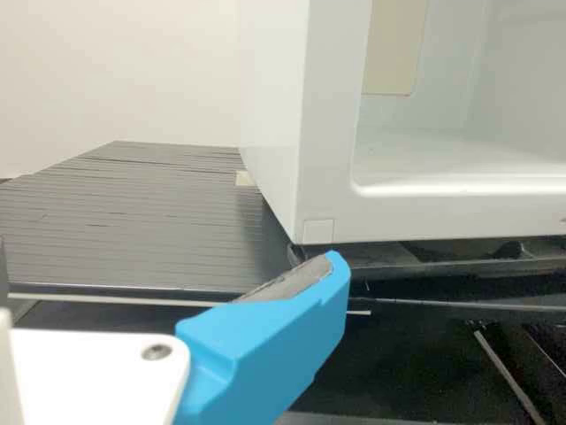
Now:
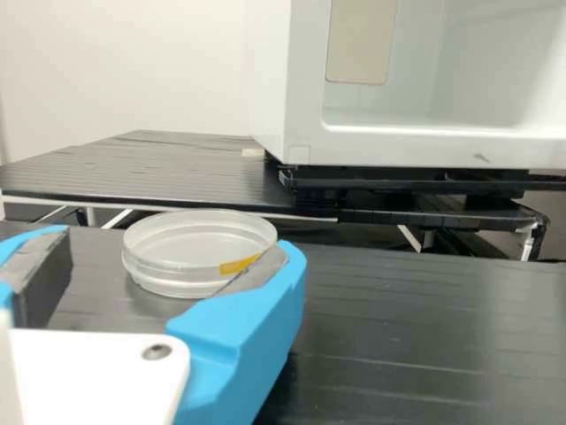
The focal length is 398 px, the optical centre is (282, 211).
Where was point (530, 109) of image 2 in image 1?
out of view
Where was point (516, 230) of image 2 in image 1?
out of view
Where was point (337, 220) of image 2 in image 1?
[370, 313]
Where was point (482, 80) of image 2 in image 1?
[541, 95]
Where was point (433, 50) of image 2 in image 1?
[472, 53]
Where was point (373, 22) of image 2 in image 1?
[398, 19]
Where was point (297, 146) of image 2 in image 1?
[316, 219]
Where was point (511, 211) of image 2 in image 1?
out of view
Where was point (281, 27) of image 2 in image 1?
[290, 44]
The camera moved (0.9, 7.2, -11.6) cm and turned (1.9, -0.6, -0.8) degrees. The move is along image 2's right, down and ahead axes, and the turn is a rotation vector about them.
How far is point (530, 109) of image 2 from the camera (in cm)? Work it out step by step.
In image 1: out of view, so can't triangulate
Depth by eye ≈ 45.5 cm
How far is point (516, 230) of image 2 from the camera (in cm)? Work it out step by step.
In image 1: out of view, so can't triangulate
Depth by eye ≈ 38.2 cm
